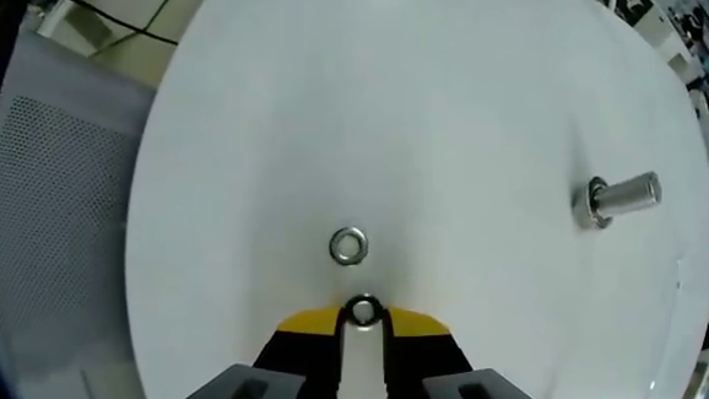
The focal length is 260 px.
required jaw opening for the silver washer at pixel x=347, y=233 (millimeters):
19
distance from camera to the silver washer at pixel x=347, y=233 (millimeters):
130
